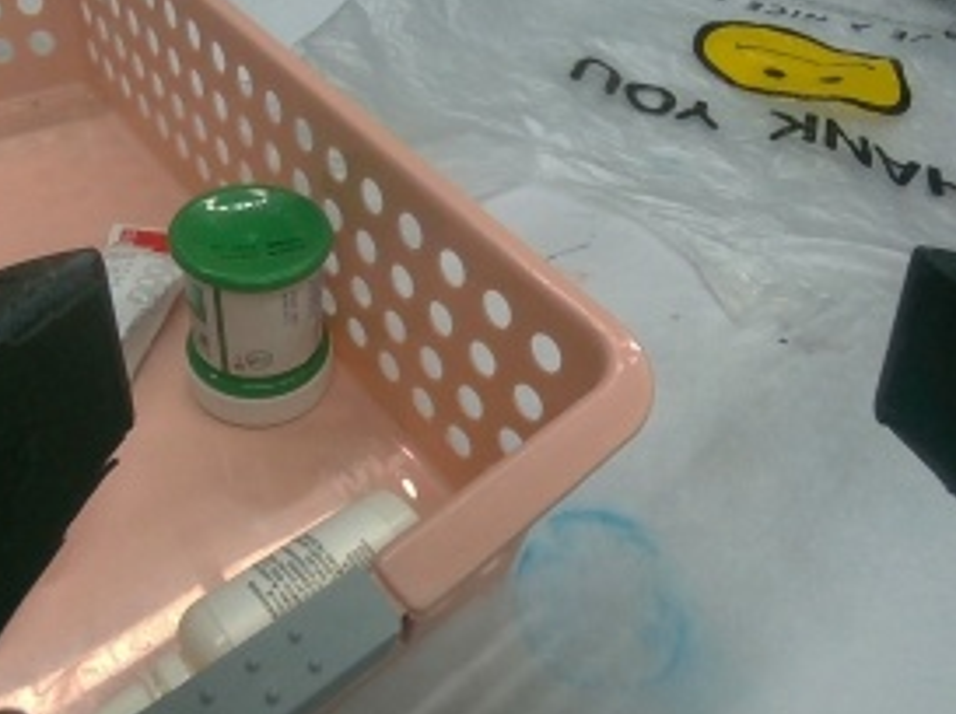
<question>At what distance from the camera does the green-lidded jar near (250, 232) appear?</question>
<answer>187 mm</answer>
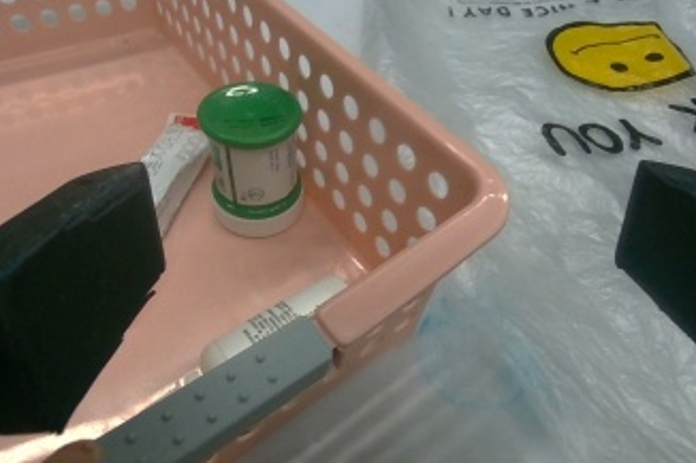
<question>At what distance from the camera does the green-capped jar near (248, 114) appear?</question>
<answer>179 mm</answer>
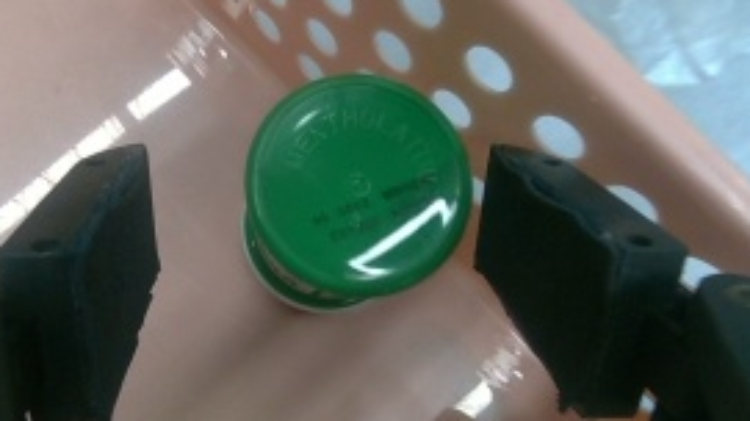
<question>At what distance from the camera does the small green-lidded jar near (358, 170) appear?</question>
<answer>103 mm</answer>
